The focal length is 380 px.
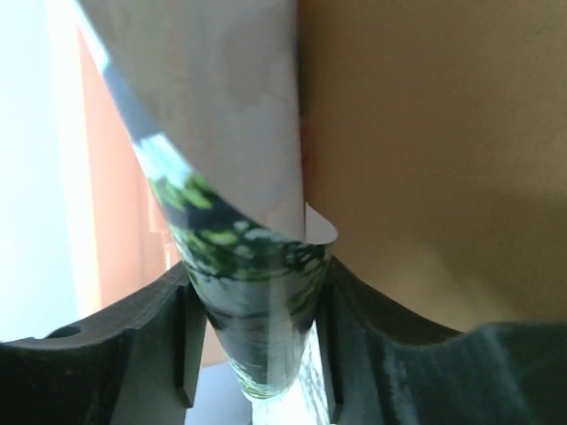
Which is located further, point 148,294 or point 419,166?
point 419,166

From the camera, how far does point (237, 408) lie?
2.391ft

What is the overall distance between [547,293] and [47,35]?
619 millimetres

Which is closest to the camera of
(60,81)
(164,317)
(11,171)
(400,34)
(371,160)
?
(164,317)

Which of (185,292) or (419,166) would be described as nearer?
(185,292)

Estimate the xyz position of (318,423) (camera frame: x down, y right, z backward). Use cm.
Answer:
(18.1, 3.0, -32.6)

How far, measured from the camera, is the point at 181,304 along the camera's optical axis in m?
0.102

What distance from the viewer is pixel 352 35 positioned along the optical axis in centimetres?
21.9

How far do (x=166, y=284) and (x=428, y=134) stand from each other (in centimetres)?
12.0

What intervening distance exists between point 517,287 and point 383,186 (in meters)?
0.086

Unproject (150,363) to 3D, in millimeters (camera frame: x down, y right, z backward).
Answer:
(31, -28, -78)

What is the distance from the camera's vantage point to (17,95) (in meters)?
0.512

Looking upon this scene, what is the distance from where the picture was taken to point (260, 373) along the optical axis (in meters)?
0.127

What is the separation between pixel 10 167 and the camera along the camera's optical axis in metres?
0.530

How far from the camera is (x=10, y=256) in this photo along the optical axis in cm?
55.8

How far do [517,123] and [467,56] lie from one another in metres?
0.034

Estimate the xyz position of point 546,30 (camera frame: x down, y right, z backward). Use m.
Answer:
(-0.051, 0.074, -0.106)

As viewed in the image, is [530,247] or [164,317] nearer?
[164,317]

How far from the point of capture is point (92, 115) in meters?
0.358

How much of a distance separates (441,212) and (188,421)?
28.47 inches

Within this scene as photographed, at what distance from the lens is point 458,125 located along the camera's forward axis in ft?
0.464

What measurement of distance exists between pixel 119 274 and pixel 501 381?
404mm

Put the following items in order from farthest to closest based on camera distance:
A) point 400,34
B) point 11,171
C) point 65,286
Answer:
point 65,286
point 11,171
point 400,34
